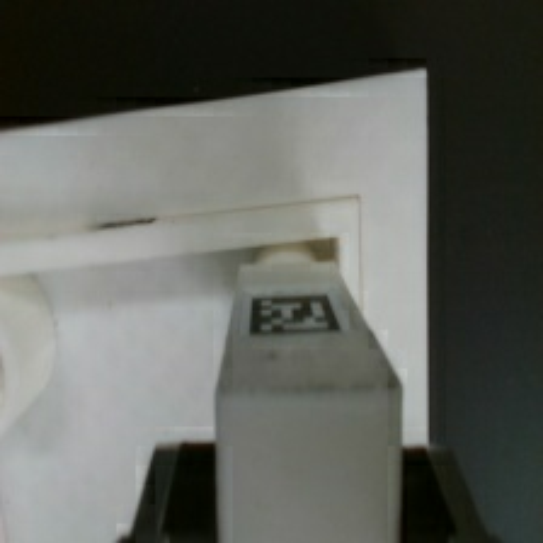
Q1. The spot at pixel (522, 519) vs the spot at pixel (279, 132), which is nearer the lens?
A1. That would be the spot at pixel (279, 132).

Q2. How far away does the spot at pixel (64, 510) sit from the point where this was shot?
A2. Depth: 17.3 cm.

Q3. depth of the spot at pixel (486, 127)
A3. The camera is 14.0 cm from the spot at pixel (486, 127).

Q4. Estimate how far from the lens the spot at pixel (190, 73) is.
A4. That's 14.8 cm.

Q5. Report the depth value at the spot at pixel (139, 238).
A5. Somewhere near 12.8 cm.

